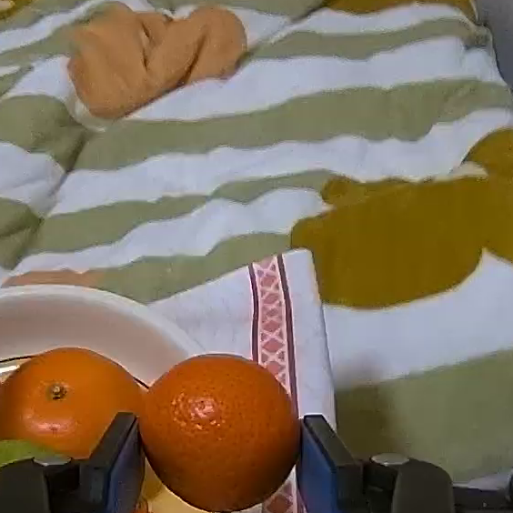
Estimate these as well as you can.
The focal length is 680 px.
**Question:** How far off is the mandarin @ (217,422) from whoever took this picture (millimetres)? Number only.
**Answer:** 131

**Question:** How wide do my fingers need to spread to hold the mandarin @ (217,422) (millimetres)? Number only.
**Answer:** 31

